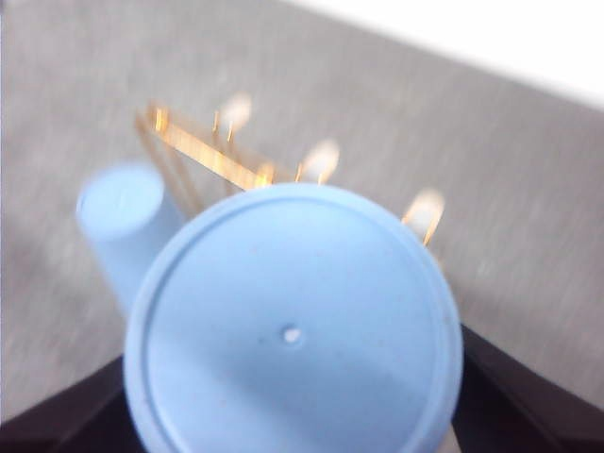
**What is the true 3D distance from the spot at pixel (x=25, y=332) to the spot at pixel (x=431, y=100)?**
~19.3 in.

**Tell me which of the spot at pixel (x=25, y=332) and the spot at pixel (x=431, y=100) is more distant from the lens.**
The spot at pixel (x=431, y=100).

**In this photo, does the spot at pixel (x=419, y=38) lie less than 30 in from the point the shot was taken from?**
Yes.

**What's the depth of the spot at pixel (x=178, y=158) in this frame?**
~19.3 in.

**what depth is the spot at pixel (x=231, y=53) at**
~23.1 in.

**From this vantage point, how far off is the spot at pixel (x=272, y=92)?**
~21.3 in.

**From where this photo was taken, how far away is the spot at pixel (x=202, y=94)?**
~21.5 in.

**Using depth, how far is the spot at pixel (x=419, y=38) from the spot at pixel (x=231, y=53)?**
~10.1 in.

